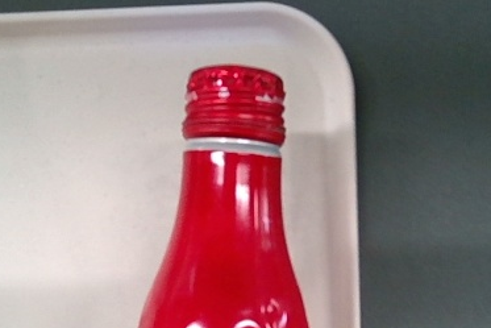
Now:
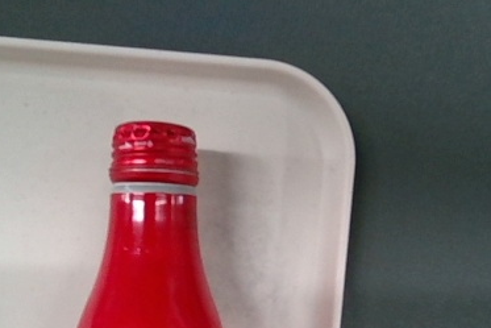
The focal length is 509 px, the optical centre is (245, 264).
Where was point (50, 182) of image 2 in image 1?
[71, 148]
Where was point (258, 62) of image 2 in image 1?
[252, 6]
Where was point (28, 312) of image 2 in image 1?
[67, 272]
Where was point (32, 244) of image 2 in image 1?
[62, 208]
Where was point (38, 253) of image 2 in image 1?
[69, 216]
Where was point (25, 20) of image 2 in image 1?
out of view
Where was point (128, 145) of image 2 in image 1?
moved
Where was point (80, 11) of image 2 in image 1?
out of view
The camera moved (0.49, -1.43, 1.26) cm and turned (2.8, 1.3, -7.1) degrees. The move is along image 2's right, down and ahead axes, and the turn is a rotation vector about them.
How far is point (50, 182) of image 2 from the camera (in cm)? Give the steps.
Match in image 1: (71, 148)
Lens distortion: small
With the camera's turn undone = (71, 148) rotated by (-2.8, -1.3, 7.1) degrees = (74, 152)
Parallax in y = 152 - 182 = -30 px
Pixels from centre = 152 - 264 = -112 px
Depth = (focal length × move down - pixels from centre × move ahead) / parallax = (509 × (-1.43) - (-112) × 1.26) / (-30) = (-727.87 - (-141.12)) / (-30) = -586.75 / (-30) = 19.6 cm
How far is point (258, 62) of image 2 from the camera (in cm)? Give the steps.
Match in image 1: (252, 6)
Lens distortion: small
With the camera's turn undone = (252, 6) rotated by (-2.8, -1.3, 7.1) degrees = (270, 39)
Parallax in y = 39 - 62 = -23 px
Pixels from centre = 39 - 264 = -225 px
Depth = (focal length × move down - pixels from centre × move ahead) / parallax = (509 × (-1.43) - (-225) × 1.26) / (-23) = (-727.87 - (-283.5)) / (-23) = -444.37 / (-23) = 19.3 cm
